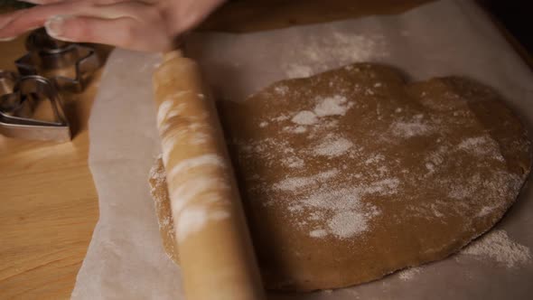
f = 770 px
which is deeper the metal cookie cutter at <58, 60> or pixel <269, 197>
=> Looks like the metal cookie cutter at <58, 60>.
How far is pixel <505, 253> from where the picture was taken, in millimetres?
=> It's about 556 mm away.
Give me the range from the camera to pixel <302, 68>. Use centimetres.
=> I'd say 70.2 cm.
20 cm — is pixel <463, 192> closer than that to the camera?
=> Nope.
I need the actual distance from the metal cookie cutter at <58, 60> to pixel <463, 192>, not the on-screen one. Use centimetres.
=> My estimate is 38.9 cm.
